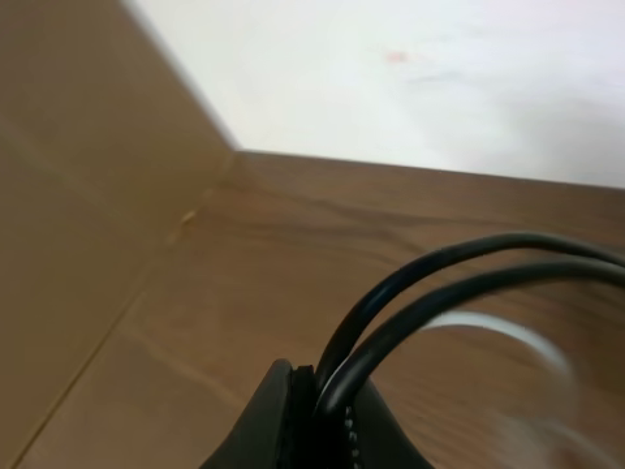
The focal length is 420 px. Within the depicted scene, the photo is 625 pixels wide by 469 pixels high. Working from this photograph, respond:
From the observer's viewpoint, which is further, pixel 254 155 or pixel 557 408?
pixel 254 155

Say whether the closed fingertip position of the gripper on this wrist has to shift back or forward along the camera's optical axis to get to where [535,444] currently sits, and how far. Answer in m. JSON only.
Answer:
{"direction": "forward", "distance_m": 0.241}

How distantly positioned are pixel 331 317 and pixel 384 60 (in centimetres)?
28.8

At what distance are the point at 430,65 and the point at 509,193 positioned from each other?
0.17m

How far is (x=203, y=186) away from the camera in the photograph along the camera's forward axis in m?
0.72

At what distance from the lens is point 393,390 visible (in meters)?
0.41

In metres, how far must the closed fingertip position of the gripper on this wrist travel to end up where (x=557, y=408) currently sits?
0.34

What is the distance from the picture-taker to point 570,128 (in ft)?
1.32

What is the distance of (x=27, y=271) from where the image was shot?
20.79 inches

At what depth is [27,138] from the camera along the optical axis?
1.653ft

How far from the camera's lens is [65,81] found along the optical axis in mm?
525

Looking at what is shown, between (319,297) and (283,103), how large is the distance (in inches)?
11.00

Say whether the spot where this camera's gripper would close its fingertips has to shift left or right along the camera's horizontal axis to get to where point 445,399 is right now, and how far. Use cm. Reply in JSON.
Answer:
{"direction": "right", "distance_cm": 12.2}

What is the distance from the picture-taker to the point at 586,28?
326mm

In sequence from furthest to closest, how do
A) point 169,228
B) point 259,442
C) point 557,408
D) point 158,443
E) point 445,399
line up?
point 169,228 → point 158,443 → point 445,399 → point 557,408 → point 259,442

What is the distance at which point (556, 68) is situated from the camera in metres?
0.36

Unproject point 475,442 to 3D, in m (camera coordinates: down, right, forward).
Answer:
(0.177, 0.139, 0.354)

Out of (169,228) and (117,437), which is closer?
(117,437)

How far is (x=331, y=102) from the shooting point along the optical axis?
1.789 feet

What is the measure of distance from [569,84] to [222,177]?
0.53 m

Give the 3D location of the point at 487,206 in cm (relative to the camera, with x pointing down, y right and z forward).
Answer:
(-3.2, 20.1, 48.2)

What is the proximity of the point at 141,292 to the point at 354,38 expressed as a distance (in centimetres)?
46.6

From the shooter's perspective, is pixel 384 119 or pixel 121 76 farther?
pixel 121 76

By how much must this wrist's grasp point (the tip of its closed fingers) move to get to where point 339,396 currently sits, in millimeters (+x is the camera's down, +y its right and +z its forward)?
(-4, 4, -17)

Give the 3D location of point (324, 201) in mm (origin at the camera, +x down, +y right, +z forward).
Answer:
(-47, 18, 595)

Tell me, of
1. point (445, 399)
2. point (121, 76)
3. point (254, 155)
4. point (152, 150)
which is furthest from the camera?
point (254, 155)

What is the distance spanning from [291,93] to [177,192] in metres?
0.25
